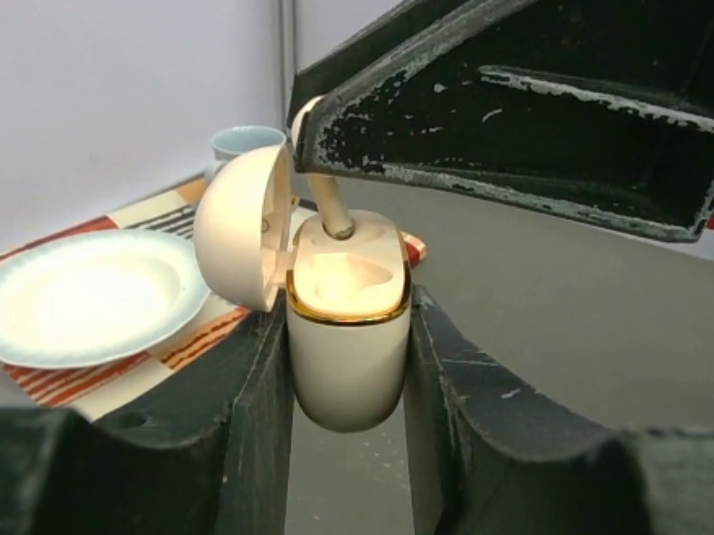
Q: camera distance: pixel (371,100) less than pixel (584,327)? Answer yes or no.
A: Yes.
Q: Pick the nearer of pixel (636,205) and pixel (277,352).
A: pixel (277,352)
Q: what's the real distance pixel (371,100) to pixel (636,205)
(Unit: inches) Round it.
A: 2
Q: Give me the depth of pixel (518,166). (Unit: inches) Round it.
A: 5
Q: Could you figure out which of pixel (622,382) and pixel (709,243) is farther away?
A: pixel (709,243)
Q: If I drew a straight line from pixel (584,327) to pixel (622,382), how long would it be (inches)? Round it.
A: 3
